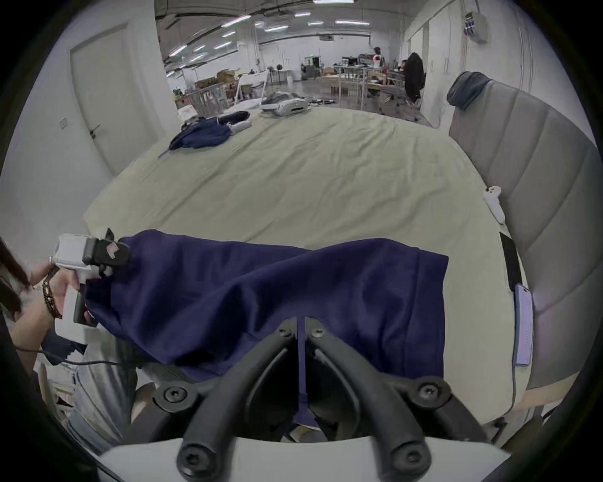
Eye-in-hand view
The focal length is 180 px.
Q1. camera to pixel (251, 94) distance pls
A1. From the lens, pixel (251, 94) is about 425.9 cm away.

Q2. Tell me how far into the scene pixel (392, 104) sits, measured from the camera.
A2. In camera coordinates, pixel (392, 104) has a depth of 222.4 cm.

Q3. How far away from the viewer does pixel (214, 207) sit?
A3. Relative to the camera, pixel (214, 207) sits at a depth of 34.9 cm.

